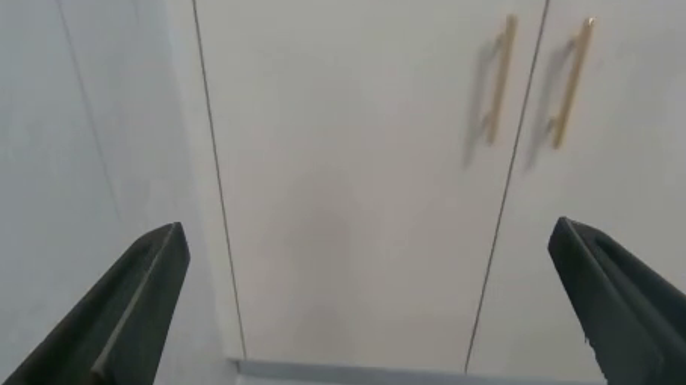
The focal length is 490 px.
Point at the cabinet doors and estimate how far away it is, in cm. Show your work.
Location: (367, 132)
Opposite edges: (219, 176), (505, 176)
Span in pixels = 505 − 219 = 286 px
Physical span ≈ 38.2 cm
Distance from the camera = focal length × physical span ÷ span in pixels = 490 × 38.2 ÷ 286 = 65.4 cm
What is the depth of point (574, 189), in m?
0.646
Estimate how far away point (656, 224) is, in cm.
66.7
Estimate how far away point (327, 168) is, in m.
0.656
